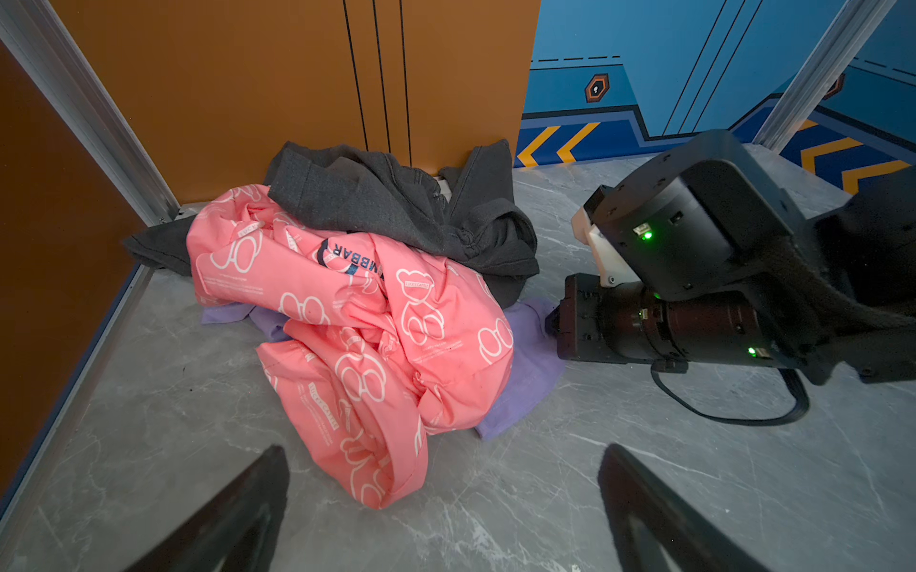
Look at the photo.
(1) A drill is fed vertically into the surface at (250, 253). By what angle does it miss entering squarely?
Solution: 34 degrees.
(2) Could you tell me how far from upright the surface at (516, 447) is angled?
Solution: 90 degrees.
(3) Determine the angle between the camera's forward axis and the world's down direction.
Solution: 42 degrees.
